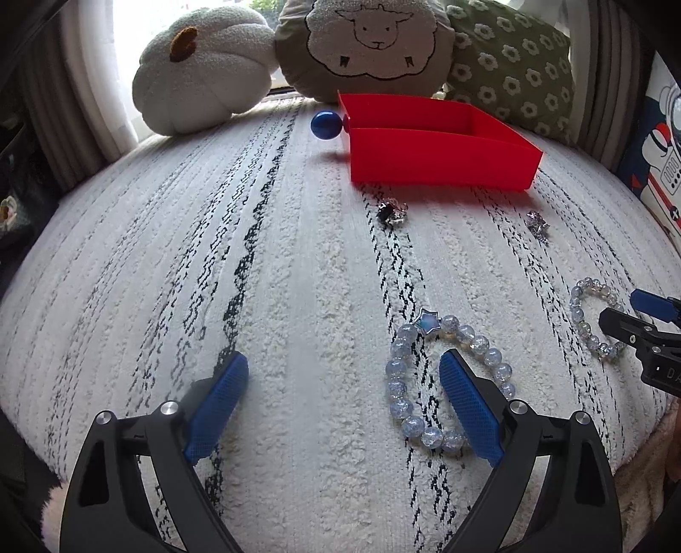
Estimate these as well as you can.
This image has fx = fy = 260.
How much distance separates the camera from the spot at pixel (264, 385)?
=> Around 11.4 cm
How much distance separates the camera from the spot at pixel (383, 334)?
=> Around 13.0 cm
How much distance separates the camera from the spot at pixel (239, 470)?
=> Around 8.7 cm
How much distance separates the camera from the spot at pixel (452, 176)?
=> Around 21.2 cm
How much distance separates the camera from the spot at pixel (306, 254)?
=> Around 16.8 cm
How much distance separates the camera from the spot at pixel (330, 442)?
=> Around 9.7 cm
